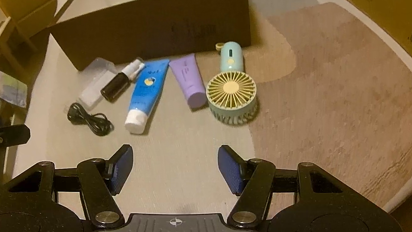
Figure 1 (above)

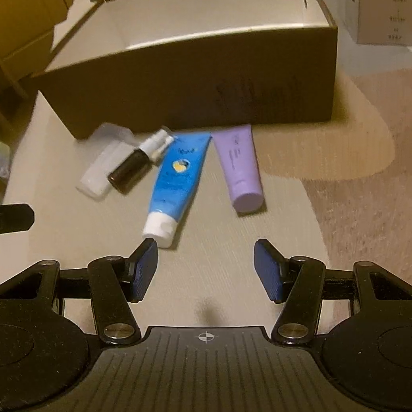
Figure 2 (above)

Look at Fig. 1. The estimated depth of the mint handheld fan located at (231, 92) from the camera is 278 mm.
